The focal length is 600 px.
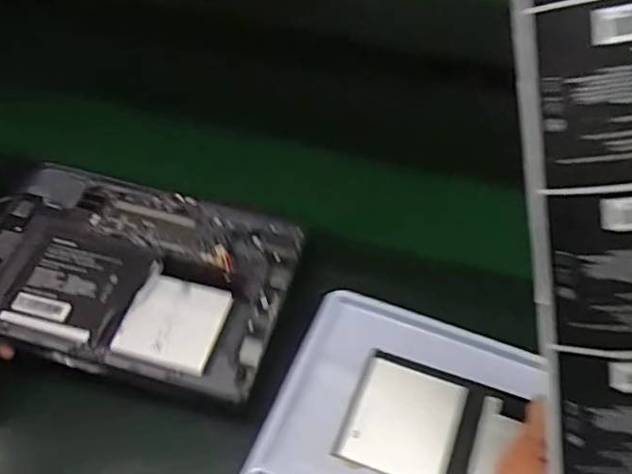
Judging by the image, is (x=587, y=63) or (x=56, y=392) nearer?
(x=587, y=63)

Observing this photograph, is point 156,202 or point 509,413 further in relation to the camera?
point 156,202

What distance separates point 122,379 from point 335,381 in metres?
0.162

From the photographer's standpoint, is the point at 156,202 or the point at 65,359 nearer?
the point at 65,359

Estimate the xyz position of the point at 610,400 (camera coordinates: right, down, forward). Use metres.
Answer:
(0.148, 0.082, 0.293)

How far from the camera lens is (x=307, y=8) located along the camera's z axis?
111.9 cm

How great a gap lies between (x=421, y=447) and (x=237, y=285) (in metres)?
0.197

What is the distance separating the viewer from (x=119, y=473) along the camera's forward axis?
47.4cm

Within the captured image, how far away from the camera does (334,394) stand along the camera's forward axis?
0.467m

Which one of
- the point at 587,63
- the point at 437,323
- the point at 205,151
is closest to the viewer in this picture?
the point at 587,63

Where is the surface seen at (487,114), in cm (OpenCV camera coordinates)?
(23.9, -17.0, 82.6)

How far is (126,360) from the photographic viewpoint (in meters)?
0.462

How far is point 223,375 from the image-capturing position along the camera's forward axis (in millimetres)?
464

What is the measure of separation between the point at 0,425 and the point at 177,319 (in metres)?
0.158

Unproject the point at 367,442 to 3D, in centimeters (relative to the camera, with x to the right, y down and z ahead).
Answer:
(3.8, 15.2, 44.0)

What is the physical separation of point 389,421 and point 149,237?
257 mm

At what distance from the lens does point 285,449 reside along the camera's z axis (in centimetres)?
44.0

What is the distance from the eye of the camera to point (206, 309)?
1.622 ft

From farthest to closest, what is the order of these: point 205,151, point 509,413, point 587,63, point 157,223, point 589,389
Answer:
point 205,151
point 157,223
point 509,413
point 589,389
point 587,63

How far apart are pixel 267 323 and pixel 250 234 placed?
9.2 centimetres

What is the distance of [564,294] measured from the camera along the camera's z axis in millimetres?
291

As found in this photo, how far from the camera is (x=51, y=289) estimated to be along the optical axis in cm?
50.1

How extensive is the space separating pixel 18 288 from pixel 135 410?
0.139 meters
